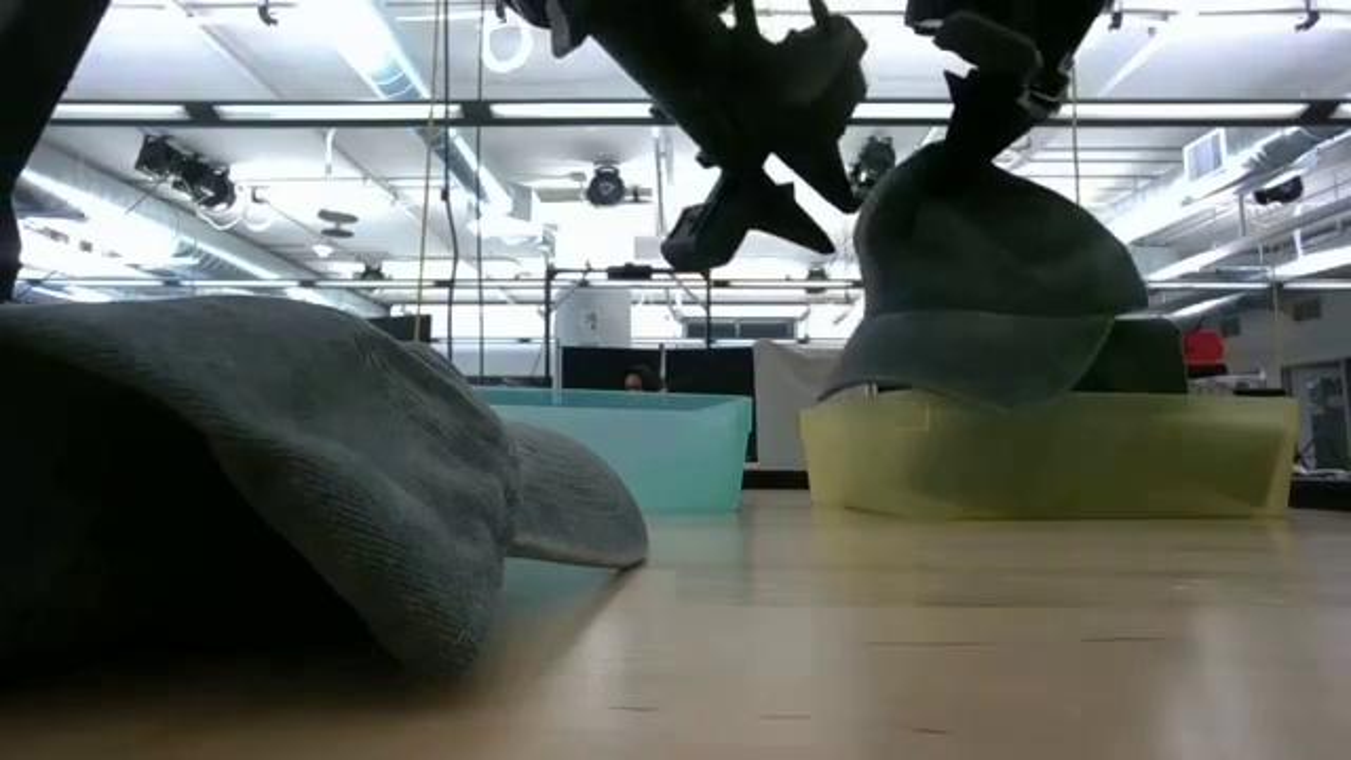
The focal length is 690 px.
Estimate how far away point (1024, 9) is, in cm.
41.1
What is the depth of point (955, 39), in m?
0.377
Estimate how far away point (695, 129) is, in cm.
39.2
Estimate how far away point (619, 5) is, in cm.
34.4
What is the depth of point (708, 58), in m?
0.362
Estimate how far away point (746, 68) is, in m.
0.368
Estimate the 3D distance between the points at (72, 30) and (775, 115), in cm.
40.1
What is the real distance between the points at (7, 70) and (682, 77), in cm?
36.3
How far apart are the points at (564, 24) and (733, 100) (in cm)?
9.4
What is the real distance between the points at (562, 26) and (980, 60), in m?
0.224
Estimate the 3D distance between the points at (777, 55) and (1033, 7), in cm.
17.4
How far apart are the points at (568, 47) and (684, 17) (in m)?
0.061
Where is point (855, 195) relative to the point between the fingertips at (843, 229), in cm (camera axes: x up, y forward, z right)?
2.1, -0.6, 0.7
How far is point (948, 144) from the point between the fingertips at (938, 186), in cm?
3.2
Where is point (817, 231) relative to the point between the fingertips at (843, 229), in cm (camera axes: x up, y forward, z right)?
-0.6, -2.3, -2.2
